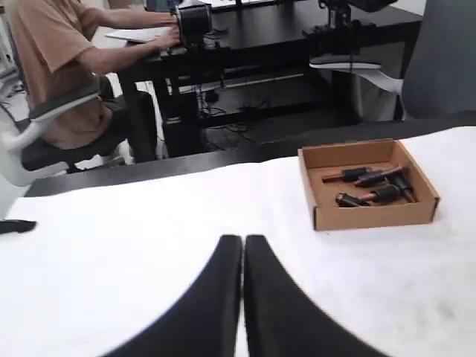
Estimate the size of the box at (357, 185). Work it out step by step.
Physical span ≈ 15.6 cm
Endpoints: (305, 190), (428, 179)
Span in the image = √((428 − 305)² + (190 − 179)²) = 123 px
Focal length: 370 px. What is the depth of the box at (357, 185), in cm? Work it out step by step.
Distance from the camera = focal length × physical span / span in the image = 370 × 15.6 / 123 = 46.9 cm
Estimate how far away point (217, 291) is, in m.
0.081
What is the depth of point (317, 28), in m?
1.357
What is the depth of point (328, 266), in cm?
42.5
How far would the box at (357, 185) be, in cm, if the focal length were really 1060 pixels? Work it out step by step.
Distance from the camera = focal length × physical span / span in the image = 1060 × 15.6 / 123 = 134.4 cm
